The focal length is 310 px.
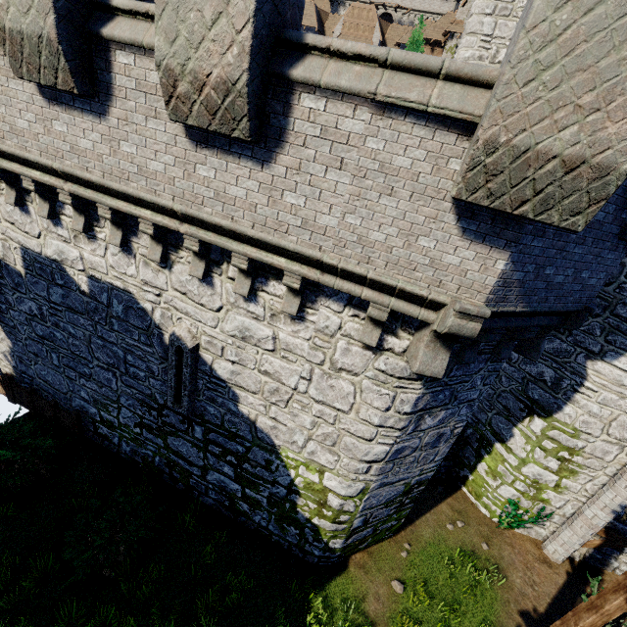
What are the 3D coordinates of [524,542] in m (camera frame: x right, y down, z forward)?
(7.11, 7.71, 10.56)

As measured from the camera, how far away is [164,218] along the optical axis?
5559mm

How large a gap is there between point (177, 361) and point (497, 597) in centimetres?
1109

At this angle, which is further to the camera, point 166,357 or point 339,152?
point 166,357

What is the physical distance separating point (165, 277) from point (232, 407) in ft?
10.8

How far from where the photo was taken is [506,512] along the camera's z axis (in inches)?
407

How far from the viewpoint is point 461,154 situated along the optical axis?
3.72 metres

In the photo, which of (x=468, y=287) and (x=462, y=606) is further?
(x=462, y=606)

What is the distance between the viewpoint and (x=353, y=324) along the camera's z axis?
5531mm

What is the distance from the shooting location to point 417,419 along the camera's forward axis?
6.36 meters

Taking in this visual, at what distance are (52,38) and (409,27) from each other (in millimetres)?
54519

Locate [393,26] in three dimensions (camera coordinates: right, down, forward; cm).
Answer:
(1096, -3933, 4303)

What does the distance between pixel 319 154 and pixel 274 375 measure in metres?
4.28

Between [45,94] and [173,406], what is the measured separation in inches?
262

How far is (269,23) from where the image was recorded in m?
3.69

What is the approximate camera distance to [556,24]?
8.61ft

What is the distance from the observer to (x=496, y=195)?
336cm

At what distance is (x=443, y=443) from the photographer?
757cm

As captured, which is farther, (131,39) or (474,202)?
(131,39)

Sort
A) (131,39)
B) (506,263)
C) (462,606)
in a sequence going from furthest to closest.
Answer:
(462,606) → (131,39) → (506,263)

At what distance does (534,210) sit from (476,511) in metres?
11.9

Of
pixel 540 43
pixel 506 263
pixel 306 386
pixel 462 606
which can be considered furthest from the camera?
pixel 462 606

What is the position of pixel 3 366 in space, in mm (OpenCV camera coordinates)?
(-10316, 1776, 10430)
